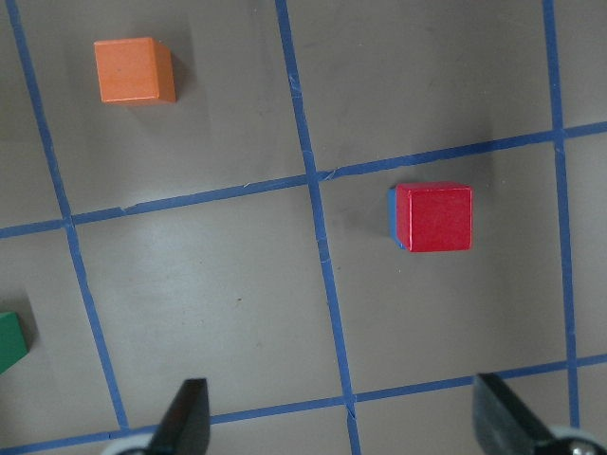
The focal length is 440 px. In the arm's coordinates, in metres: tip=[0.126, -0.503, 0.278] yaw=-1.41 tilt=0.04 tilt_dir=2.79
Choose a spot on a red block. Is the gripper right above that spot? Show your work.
Red block: at (434, 217)
Spot straight below the gripper: (323, 250)
Gap right in the picture: about 0.083 m
Gap up in the picture: about 0.043 m
Picture right, in the arm's axes = (cos(yaw), sin(yaw)) = (cos(-1.41), sin(-1.41)) = (0.160, -0.987)
Picture up, in the arm's axes = (-sin(yaw), cos(yaw)) = (0.987, 0.160)
Move = gap right * picture right + gap up * picture up = 0.083 * (0.160, -0.987) + 0.043 * (0.987, 0.160) = (0.056, -0.075) m
Goal = tip + move = (0.126, -0.503) + (0.056, -0.075) = (0.182, -0.578) m
Distance to move = sqrt(0.056^2 + (-0.075)^2) = 0.094 m
Lined up (within 0.02 m)? 0.094 >= 0.02, so no
